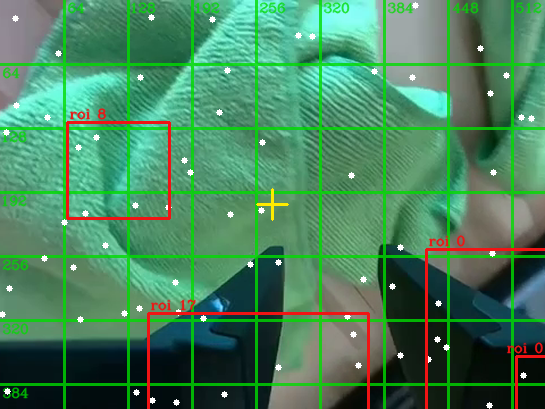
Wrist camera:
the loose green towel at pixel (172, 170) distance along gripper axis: 0.024m
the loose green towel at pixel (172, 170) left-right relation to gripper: left
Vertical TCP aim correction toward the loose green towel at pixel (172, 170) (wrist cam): up
